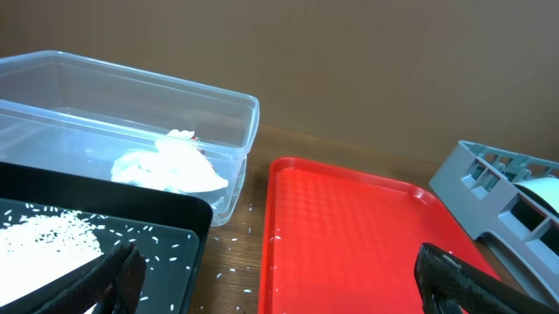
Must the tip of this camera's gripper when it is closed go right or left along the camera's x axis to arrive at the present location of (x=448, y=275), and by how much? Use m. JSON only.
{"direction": "right", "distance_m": 0.047}

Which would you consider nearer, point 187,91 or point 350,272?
point 350,272

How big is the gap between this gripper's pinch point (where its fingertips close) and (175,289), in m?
0.20

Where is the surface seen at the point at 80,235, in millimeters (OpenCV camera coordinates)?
(-196, 76, 274)

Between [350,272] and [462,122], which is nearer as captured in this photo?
[350,272]

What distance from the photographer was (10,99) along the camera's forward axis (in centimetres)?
35.9

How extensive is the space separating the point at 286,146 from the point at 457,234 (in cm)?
31.8

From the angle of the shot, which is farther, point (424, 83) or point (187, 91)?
point (424, 83)

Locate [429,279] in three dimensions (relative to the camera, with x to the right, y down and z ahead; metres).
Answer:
(0.046, 0.037, 0.087)

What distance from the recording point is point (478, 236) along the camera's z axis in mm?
429

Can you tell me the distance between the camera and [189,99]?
0.44 metres

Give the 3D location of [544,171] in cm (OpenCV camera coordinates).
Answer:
(52.8, 2.7, 56.3)

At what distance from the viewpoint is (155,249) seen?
283mm

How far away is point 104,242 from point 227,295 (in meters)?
0.13

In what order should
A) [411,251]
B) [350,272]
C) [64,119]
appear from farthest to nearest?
[411,251] → [350,272] → [64,119]

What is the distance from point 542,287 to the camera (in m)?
0.34

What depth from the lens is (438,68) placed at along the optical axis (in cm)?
56.5

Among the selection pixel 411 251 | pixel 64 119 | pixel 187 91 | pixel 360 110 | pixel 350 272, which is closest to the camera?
pixel 64 119

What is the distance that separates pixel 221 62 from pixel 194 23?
3.31 inches

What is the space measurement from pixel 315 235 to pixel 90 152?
0.907 feet

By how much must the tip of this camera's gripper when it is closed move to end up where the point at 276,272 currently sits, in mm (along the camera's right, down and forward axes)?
(-4, 86, 200)

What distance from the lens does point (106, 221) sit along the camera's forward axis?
0.973ft

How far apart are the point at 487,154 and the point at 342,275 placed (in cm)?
42.0

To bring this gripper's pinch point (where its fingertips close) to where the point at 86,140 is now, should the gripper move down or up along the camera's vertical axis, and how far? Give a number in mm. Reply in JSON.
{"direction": "up", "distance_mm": 51}

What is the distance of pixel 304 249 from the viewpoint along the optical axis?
0.33 meters

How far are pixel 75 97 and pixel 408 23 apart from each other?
0.59 meters

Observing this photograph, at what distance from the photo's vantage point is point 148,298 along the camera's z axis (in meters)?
0.24
